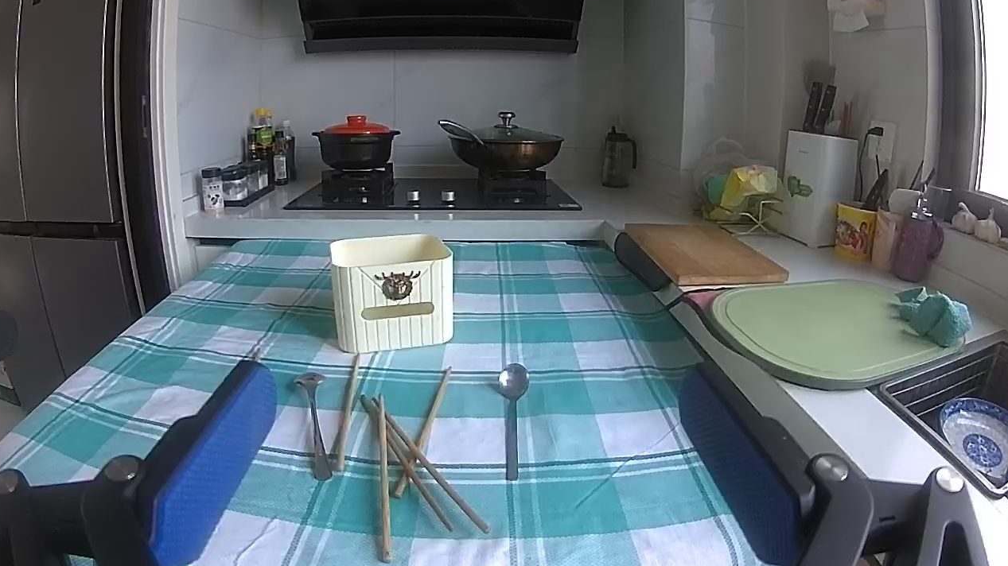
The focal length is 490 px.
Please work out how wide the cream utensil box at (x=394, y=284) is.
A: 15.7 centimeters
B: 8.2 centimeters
A
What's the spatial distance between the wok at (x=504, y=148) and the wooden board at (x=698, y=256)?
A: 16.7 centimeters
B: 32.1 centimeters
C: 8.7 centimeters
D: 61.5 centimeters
D
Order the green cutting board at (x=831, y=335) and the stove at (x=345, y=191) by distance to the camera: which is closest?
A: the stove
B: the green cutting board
B
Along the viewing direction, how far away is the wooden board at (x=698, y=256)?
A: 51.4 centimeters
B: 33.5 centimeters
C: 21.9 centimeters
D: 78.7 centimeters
D
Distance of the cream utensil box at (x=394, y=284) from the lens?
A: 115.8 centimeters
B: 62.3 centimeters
B
